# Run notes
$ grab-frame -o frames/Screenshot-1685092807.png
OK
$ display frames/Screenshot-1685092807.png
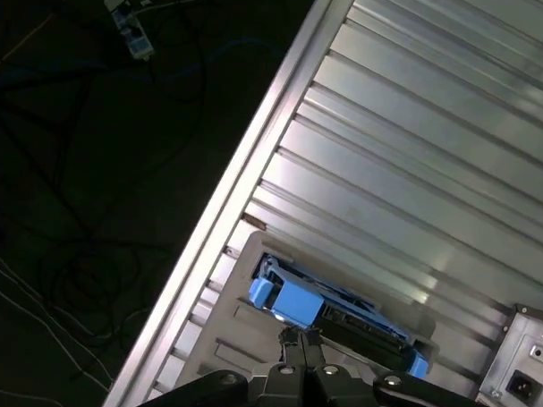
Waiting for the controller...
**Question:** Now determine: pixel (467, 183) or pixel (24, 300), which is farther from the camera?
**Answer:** Pixel (24, 300).

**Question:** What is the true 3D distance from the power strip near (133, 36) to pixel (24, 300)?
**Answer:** ~38.0 inches.

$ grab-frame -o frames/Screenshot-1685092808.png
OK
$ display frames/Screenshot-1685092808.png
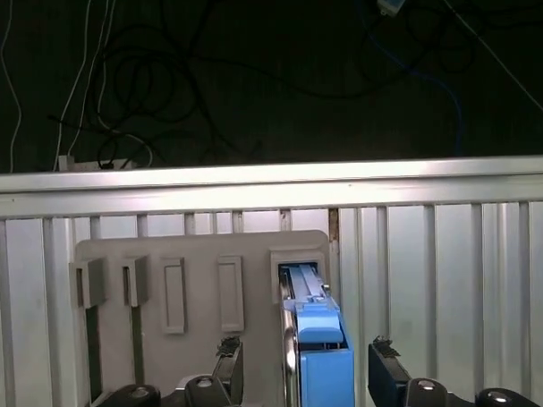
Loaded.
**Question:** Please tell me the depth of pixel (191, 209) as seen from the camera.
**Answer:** ~11.6 inches.

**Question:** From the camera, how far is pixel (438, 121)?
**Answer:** ~44.2 inches.

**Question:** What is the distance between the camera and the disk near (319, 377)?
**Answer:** ~5.3 inches.

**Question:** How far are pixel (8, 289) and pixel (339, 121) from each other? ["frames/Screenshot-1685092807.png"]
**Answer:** ~51.6 inches.

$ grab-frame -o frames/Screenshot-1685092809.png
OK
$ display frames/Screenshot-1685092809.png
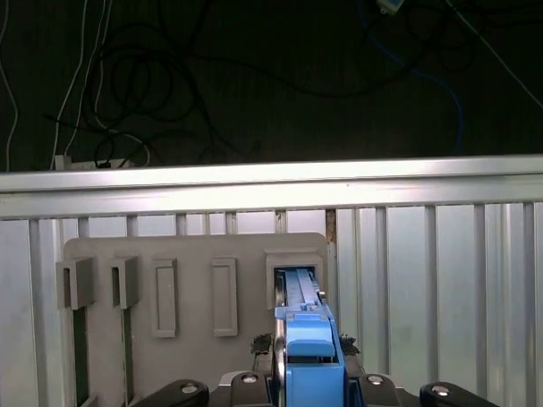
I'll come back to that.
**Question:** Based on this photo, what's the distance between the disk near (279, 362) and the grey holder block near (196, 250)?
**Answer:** ~6.3 inches.

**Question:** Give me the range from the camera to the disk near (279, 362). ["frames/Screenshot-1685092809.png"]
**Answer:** ~5.1 inches.

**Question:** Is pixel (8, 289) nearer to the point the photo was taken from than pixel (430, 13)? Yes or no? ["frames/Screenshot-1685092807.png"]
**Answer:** No.

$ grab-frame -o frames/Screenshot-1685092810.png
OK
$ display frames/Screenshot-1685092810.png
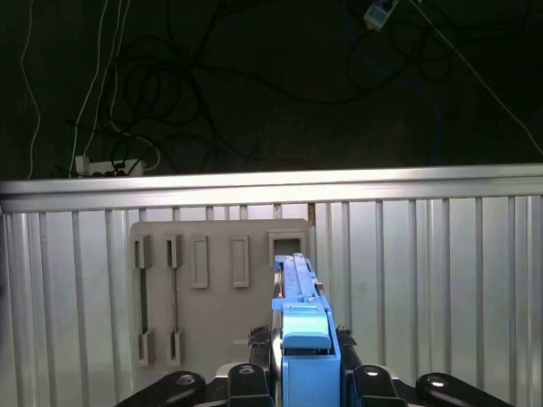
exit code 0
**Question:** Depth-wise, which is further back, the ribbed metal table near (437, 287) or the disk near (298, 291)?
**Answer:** The ribbed metal table.

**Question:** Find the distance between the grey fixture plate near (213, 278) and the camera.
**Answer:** ~16.1 inches.

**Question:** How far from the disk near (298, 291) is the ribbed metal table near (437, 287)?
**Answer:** ~12.2 inches.

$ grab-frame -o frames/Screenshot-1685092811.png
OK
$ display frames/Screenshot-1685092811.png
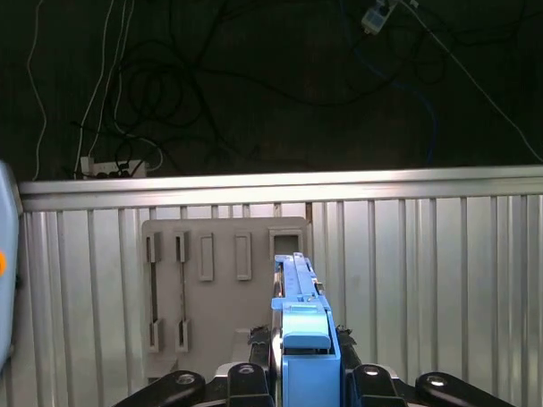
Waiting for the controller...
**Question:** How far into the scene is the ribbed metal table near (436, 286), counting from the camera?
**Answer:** ~17.8 inches.

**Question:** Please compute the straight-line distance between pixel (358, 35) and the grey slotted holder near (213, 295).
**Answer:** ~45.5 inches.

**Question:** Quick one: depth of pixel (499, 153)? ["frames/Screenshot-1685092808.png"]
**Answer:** ~44.3 inches.

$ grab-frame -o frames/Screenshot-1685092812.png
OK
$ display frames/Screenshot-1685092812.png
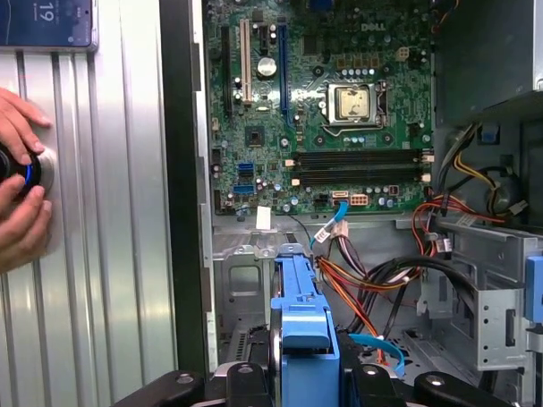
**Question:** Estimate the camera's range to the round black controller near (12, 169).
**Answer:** ~14.4 inches.

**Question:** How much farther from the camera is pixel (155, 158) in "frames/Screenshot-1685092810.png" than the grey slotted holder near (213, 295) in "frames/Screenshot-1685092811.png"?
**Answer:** 31.7 inches.

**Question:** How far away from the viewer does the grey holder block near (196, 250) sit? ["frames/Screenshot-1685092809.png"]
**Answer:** ~10.8 inches.

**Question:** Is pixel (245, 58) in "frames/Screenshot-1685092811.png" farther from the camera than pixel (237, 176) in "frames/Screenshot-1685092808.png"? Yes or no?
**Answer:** Yes.

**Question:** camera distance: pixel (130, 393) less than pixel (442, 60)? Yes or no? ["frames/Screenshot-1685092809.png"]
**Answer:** Yes.

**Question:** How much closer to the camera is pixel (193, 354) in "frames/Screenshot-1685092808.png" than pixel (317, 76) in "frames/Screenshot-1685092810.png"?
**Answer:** 37.5 inches.

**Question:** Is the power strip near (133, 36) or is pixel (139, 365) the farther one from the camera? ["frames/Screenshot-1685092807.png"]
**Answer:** The power strip near (133, 36).

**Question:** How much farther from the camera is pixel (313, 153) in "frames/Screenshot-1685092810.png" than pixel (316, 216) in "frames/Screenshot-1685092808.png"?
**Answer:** 37.5 inches.

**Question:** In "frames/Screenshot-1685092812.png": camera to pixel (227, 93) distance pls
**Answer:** ~15.2 inches.

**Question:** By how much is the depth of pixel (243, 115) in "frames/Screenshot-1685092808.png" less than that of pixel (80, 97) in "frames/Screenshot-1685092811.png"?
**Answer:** 6.7 inches.

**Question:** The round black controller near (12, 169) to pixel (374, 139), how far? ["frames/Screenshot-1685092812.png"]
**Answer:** ~15.2 inches.

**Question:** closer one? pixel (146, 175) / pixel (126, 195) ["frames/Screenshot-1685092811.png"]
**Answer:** Pixel (126, 195).

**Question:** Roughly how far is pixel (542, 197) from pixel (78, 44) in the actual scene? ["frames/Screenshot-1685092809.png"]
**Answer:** ~51.0 inches.

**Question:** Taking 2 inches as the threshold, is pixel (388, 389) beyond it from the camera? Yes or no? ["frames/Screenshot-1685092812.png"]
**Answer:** Yes.

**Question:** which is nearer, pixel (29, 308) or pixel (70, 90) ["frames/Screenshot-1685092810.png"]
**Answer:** Pixel (29, 308).

